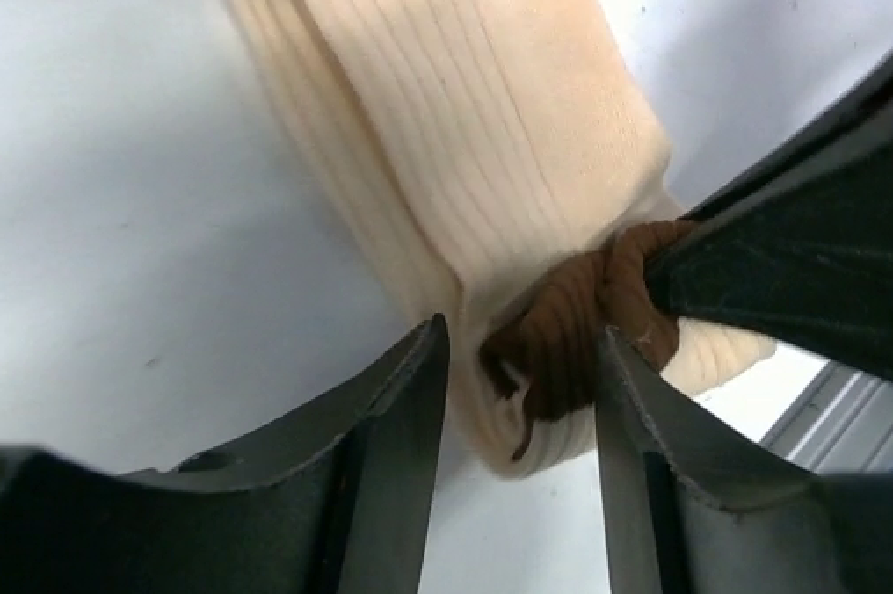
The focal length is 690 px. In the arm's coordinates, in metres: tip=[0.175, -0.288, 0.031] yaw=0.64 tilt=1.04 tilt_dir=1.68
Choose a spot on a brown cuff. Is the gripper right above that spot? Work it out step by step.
Brown cuff: at (595, 289)
Where the gripper would land: (498, 334)
Offset right in the picture ≈ 0.027 m
Offset up in the picture ≈ 0.009 m
Picture right, in the arm's axes = (cos(yaw), sin(yaw)) = (cos(0.64), sin(0.64)) = (0.802, 0.597)
Picture up, in the arm's axes = (-sin(yaw), cos(yaw)) = (-0.597, 0.802)
Move = offset right × picture right + offset up × picture up = 0.027 × (0.802, 0.597) + 0.009 × (-0.597, 0.802) = (0.016, 0.023) m
Goal = tip + move = (0.175, -0.288) + (0.016, 0.023) = (0.191, -0.265) m
Distance to move = √(0.016² + 0.023²) = 0.028 m
Lined up (within 0.02 m)? 0.028 ≥ 0.02, so no
